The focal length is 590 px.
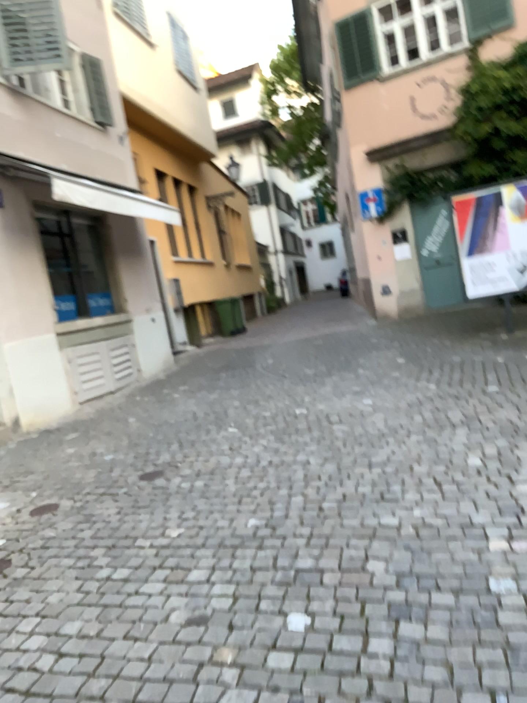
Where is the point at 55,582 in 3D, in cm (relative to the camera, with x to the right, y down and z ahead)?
(-101, 117, 290)

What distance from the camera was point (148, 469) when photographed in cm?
445

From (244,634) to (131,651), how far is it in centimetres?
43

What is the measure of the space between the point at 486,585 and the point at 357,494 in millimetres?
1110

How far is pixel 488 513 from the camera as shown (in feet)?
9.84

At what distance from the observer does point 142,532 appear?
3324 mm

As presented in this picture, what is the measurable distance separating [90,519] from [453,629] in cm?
230

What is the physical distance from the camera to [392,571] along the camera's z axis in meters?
2.57

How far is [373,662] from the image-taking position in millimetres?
2020

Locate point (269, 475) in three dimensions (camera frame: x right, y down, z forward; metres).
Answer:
(0.05, 0.89, 3.99)

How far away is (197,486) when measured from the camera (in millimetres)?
3955

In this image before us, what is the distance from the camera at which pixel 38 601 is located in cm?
273

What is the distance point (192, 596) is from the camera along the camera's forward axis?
8.45 ft

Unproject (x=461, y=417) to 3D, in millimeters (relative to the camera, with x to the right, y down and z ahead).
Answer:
(1533, 567, 4562)

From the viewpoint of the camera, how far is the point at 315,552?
9.29ft
